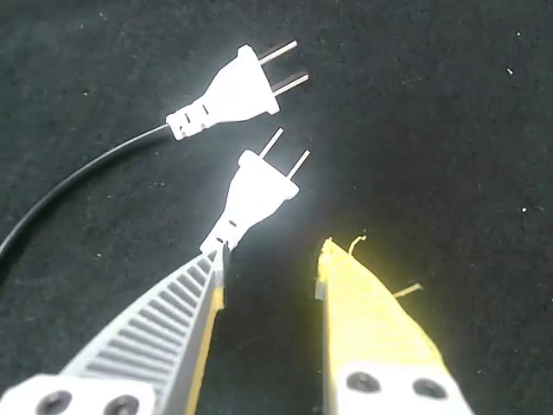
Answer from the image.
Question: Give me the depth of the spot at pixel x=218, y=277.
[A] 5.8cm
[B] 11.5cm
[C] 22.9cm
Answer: [B]

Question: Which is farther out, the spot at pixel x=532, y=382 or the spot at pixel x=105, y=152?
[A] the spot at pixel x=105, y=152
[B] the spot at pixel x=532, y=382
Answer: [B]

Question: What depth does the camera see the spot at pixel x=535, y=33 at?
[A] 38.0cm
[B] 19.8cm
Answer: [B]

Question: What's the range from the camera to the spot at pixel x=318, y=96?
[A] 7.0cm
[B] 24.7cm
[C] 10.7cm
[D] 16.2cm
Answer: [D]

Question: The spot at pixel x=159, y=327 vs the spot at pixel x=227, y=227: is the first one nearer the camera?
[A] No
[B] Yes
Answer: [B]

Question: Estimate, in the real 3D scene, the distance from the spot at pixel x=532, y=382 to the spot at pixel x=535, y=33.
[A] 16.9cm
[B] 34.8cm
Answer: [A]

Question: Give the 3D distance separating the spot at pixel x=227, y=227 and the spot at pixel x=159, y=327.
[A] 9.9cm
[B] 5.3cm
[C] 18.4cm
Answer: [B]

